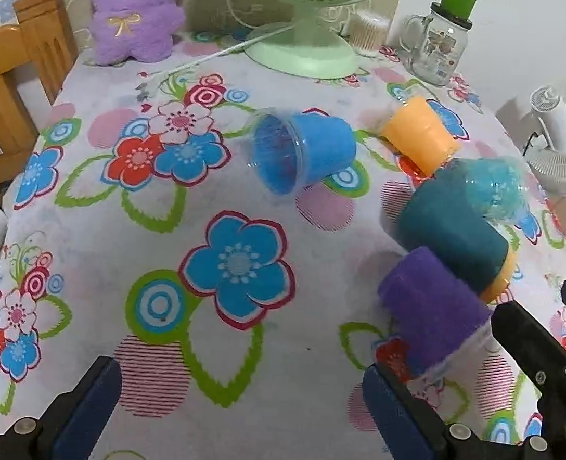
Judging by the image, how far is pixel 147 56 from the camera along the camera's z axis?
1.227 ft

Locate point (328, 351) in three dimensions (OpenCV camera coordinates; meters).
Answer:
(0.034, 0.085, 0.213)

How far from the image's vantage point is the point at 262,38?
15.59 inches

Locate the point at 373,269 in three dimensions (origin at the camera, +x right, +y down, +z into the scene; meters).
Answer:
(0.075, 0.031, 0.255)

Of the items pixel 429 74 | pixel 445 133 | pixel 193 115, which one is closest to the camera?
pixel 445 133

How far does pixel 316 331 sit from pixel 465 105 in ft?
1.586

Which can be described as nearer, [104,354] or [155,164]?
[104,354]

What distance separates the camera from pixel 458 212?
0.237m

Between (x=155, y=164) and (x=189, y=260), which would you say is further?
(x=155, y=164)

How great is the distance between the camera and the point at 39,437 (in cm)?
5.0

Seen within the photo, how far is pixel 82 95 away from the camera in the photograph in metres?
0.331

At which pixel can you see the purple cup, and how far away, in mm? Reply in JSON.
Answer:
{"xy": [432, 309], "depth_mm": 188}

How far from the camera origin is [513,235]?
314 mm

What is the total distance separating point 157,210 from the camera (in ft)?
0.829

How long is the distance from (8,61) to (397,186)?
60.1 cm

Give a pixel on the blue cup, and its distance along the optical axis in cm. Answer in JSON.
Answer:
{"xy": [301, 150], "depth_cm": 22.8}

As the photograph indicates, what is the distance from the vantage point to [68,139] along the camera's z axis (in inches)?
11.27

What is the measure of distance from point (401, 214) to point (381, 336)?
3.90 inches

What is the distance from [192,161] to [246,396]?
21.0cm
